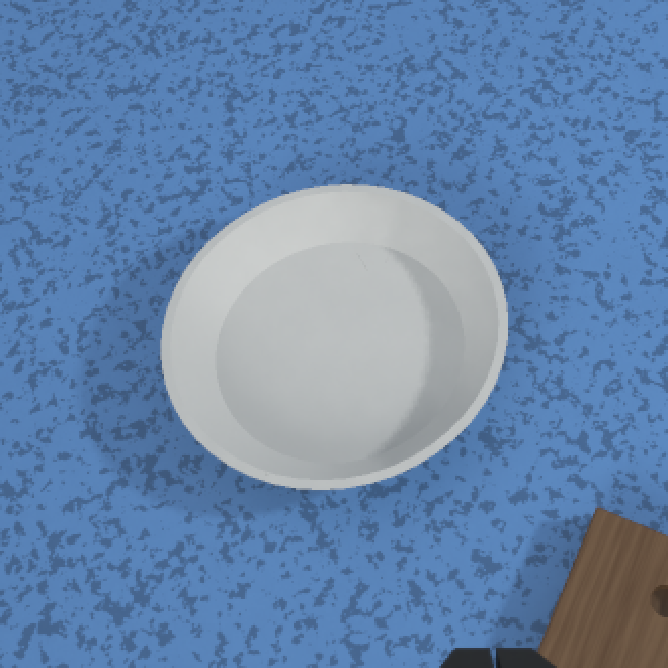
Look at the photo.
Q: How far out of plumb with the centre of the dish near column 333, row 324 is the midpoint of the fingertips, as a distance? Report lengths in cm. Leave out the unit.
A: 11
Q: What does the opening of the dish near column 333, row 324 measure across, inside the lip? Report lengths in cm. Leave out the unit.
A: 8
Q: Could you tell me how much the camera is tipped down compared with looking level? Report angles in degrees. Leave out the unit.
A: 59
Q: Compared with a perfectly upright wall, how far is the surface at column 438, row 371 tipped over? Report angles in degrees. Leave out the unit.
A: 90
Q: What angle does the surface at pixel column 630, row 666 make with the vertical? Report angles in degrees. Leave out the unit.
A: 90
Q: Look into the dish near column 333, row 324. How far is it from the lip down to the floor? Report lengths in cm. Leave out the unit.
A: 1
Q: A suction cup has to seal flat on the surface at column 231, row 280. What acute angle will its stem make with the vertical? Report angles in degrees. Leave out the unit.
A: 49
